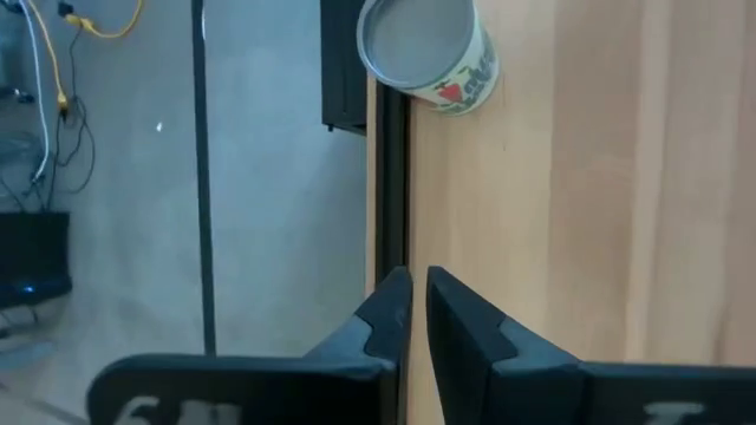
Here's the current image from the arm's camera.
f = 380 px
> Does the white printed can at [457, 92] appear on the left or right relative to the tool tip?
Right.
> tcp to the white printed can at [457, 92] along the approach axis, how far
~140 millimetres.
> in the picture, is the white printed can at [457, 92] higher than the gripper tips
Yes.
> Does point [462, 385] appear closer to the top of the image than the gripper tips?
No.
